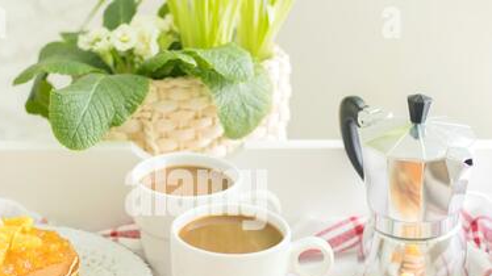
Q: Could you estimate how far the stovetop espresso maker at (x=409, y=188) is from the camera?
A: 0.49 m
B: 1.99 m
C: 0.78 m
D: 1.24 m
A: D
